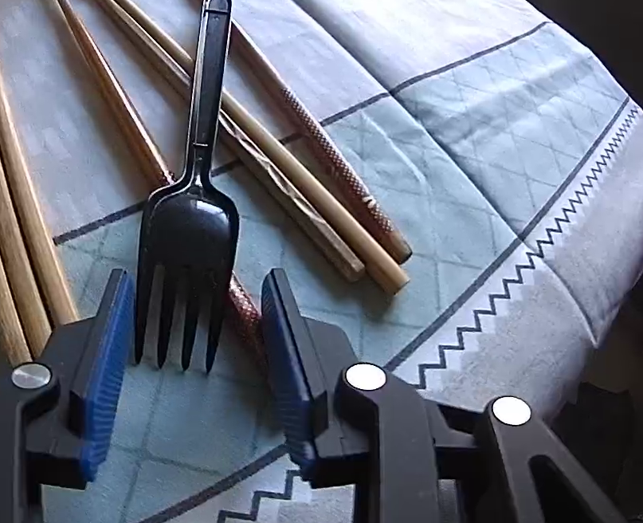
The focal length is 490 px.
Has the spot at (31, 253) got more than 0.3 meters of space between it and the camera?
Nope
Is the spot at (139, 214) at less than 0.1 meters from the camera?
Nope
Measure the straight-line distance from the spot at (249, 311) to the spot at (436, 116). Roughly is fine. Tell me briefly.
Measured point to point, the spot at (249, 311) and the spot at (436, 116) are 0.13 meters apart.
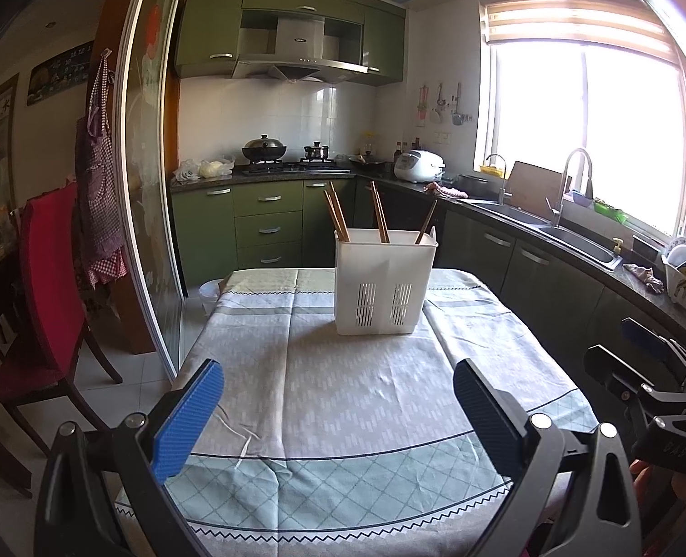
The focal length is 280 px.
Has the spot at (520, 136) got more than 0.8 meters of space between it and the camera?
Yep
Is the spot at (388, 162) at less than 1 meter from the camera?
Nope
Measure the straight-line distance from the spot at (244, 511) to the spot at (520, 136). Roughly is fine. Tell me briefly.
Measured point to point, the spot at (244, 511) and the spot at (520, 136) are 2.01 meters apart.
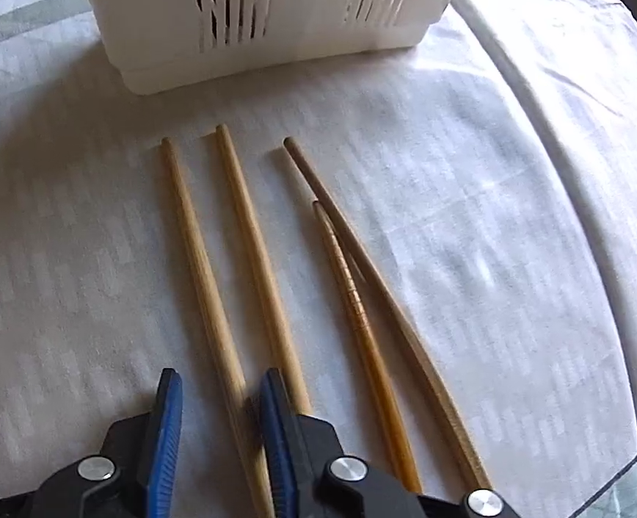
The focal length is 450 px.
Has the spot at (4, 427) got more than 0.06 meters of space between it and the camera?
Yep
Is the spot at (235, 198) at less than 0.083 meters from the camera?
Nope
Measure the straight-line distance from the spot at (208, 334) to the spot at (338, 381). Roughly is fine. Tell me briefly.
Measured point to point, the spot at (208, 334) and the spot at (338, 381) are 0.04 meters apart.
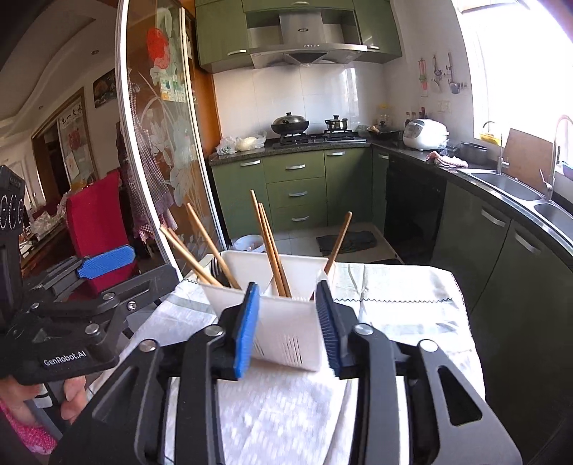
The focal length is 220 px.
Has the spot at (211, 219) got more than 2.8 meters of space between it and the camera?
Nope
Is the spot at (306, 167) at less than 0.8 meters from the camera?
Nope
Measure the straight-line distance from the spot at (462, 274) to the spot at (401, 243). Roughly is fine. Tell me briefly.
Measured point to point, the spot at (462, 274) and the spot at (401, 243) are 0.62 meters apart.
